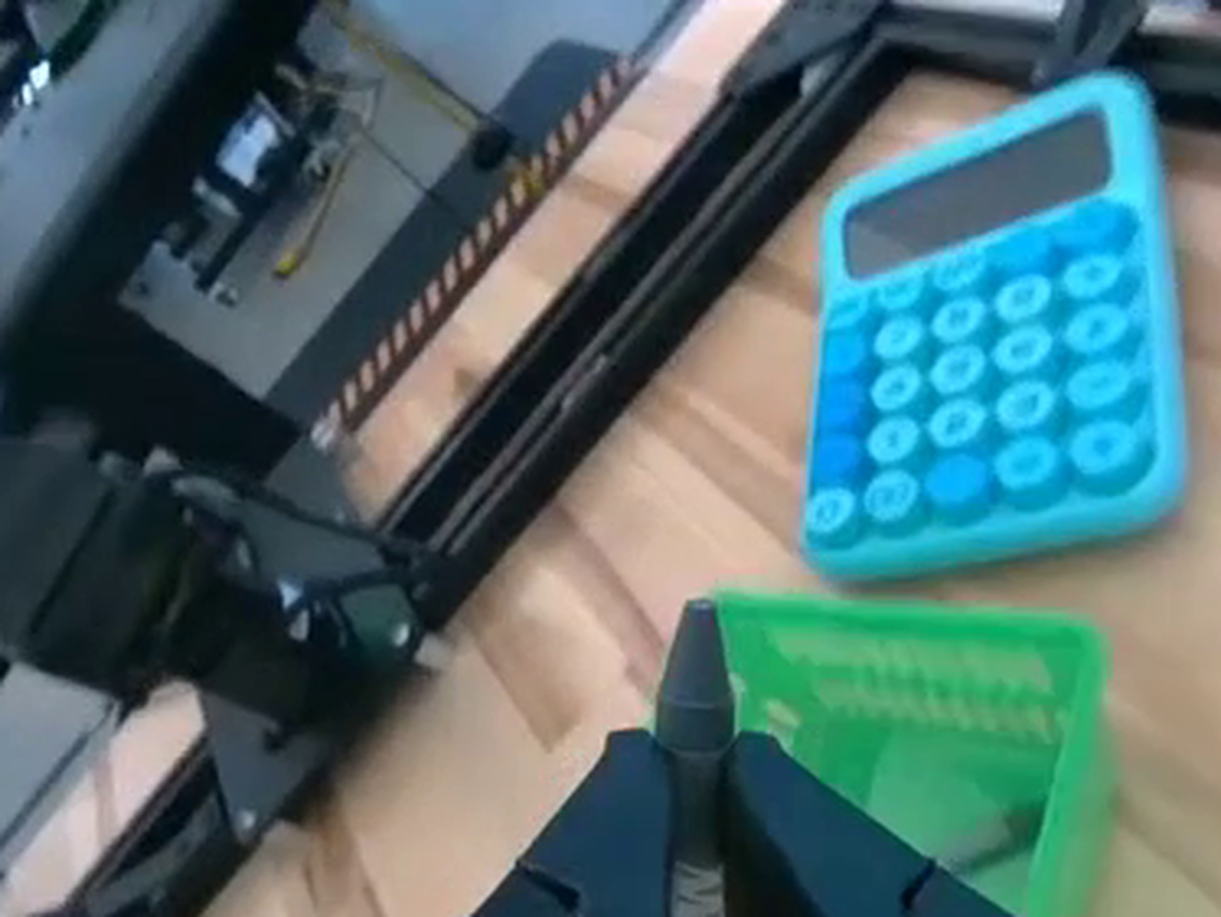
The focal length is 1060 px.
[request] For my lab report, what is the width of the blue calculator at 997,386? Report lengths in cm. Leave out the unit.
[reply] 10.5
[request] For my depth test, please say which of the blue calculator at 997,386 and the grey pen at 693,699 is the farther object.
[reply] blue calculator
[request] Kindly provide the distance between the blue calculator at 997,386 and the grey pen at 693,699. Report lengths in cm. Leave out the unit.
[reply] 24.3
